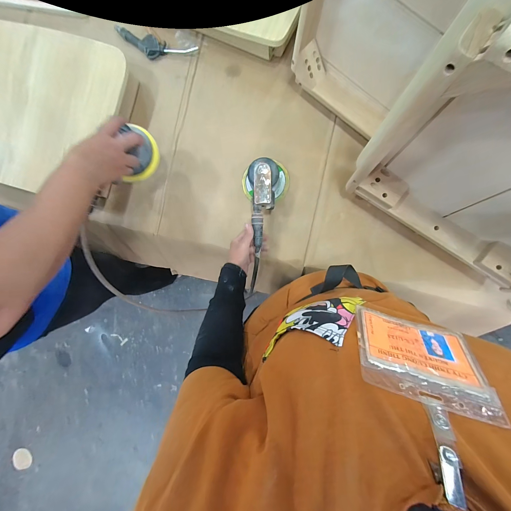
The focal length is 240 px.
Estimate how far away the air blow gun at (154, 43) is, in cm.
61.8
